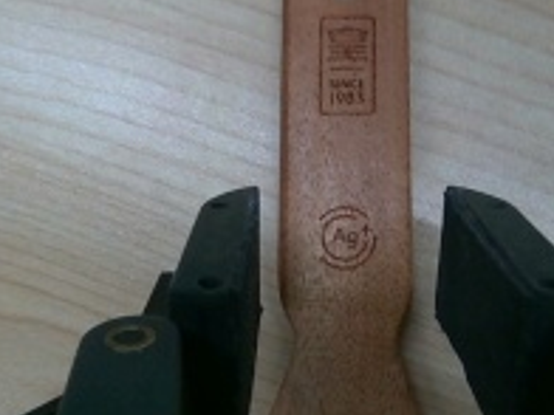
distance camera to the wooden spatula at column 351, row 142 - 3.8 inches
closer to viewer the spot at column 462, row 119 vs the spot at column 479, row 292 - the spot at column 479, row 292
the spot at column 496, row 230 depth - 3.2 inches
depth at the spot at column 388, row 371 - 3.6 inches
viewer distance to the spot at column 72, row 173 - 5.1 inches
the spot at column 89, row 266 distance to camera - 5.0 inches
camera range to the spot at column 52, row 337 - 4.9 inches
